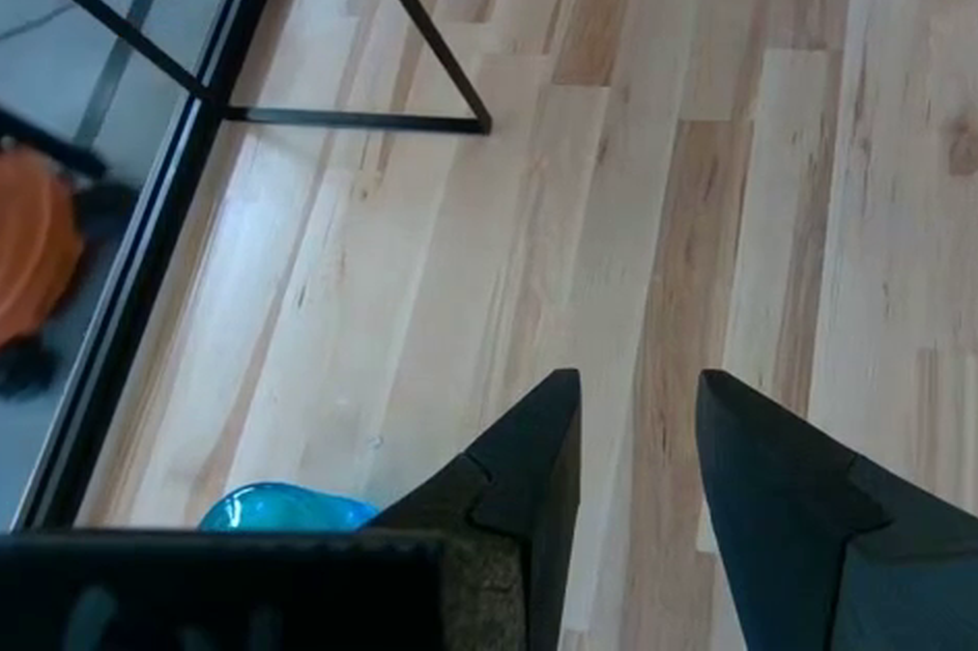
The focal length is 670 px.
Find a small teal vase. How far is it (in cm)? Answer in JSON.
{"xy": [266, 506], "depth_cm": 28.5}
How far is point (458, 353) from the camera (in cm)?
37.6
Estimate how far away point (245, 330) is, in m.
0.411
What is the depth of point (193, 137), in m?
0.453
